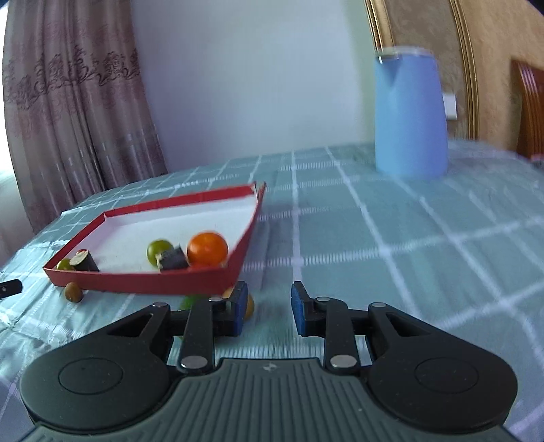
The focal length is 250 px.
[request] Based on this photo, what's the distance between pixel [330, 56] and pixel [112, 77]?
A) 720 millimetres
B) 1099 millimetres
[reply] B
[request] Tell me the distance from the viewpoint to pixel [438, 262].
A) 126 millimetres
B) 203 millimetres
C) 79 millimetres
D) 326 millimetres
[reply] B
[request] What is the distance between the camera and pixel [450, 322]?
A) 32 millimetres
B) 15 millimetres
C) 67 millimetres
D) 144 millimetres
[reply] D
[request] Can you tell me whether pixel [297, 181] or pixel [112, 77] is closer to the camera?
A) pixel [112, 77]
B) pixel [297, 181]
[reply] B
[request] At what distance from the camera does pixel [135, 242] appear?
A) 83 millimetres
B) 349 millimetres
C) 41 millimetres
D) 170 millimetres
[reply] B
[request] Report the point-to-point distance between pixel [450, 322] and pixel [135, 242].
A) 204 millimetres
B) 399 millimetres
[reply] B
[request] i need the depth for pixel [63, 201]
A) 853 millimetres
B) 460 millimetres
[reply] A
